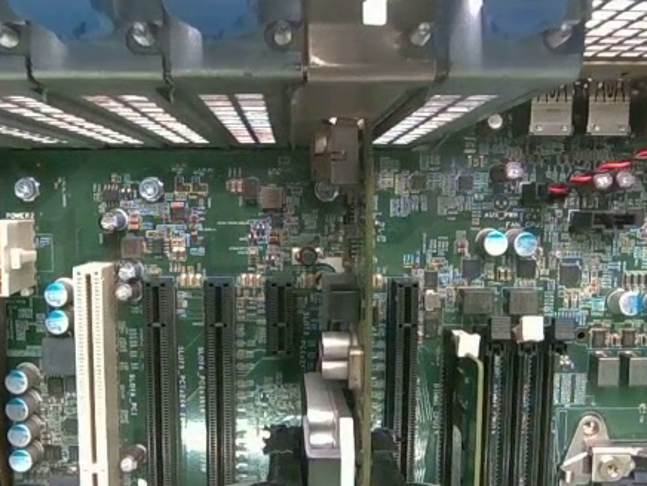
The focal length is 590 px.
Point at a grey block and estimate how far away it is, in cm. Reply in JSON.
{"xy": [55, 348], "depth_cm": 19.7}
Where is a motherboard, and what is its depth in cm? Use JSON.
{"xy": [570, 352], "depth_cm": 20.2}
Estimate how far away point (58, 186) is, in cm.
19.7
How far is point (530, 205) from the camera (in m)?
0.196
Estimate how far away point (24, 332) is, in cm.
20.0
